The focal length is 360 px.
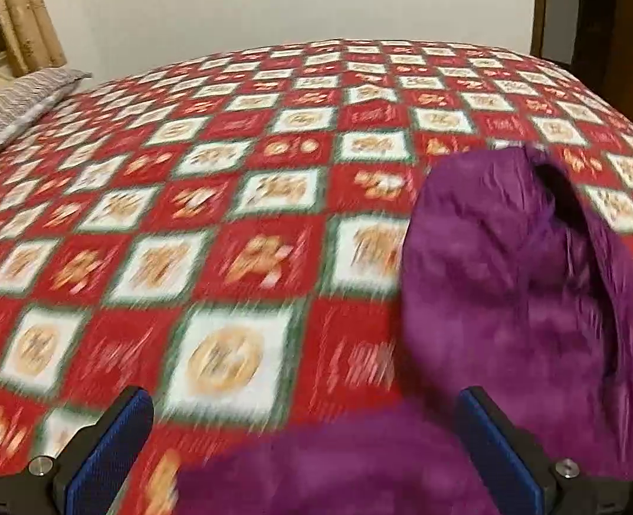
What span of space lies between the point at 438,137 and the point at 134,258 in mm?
373

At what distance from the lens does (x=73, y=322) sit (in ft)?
0.862

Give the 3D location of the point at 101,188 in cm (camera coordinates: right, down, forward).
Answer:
(-28.5, -9.7, 41.9)

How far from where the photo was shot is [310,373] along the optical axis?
0.210m

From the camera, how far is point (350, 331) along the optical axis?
0.748 ft

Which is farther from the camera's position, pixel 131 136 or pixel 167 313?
pixel 131 136

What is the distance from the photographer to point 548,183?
24.5 centimetres

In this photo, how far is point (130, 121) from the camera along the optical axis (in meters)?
0.592

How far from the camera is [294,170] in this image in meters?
0.381

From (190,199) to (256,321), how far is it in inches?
7.36

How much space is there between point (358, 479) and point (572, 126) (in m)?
0.593

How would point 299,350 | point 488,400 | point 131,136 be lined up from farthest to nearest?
1. point 131,136
2. point 299,350
3. point 488,400

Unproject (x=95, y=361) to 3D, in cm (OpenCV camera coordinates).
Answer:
(-16.9, 7.7, 23.3)

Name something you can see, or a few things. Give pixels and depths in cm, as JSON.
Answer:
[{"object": "purple hooded puffer jacket", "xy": [505, 349], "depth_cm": 17.9}]

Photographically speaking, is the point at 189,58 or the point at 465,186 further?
the point at 189,58

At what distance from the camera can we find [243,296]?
0.259 meters

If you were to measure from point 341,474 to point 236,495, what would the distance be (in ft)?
0.159

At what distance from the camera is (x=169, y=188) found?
389 millimetres
